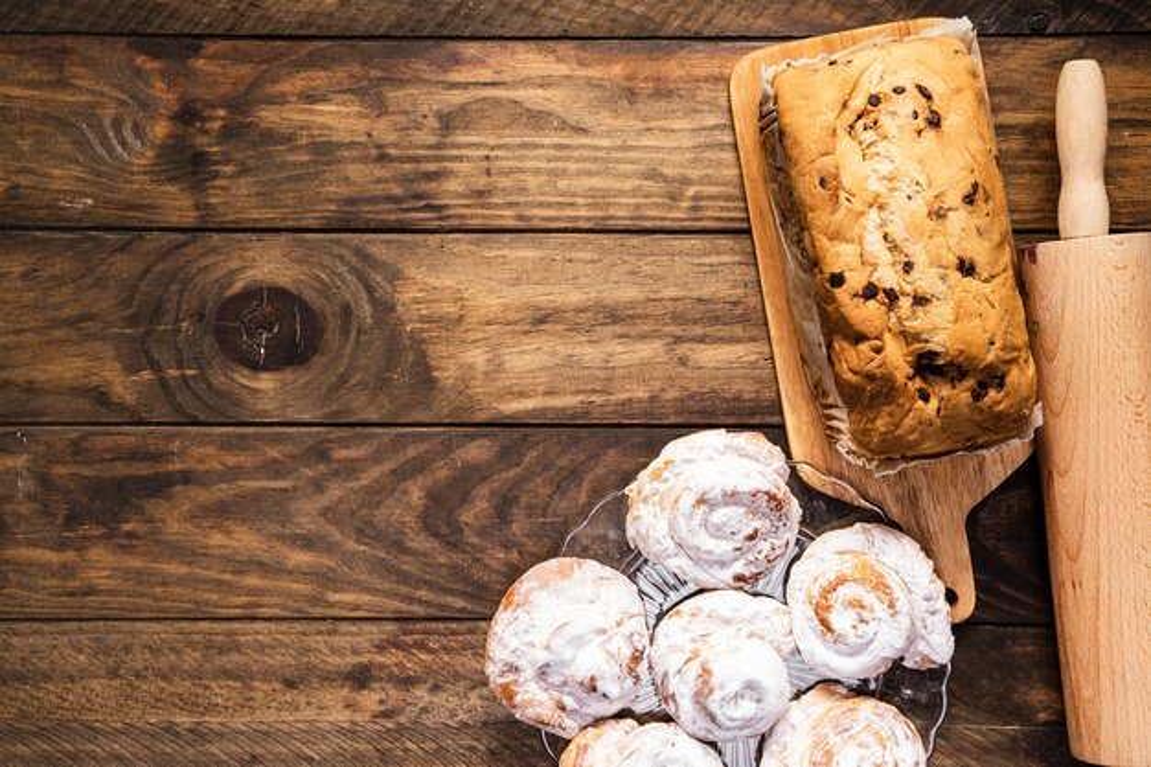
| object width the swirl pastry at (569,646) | 94mm |
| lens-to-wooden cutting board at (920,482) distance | 986mm |
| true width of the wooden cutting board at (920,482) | 153mm |
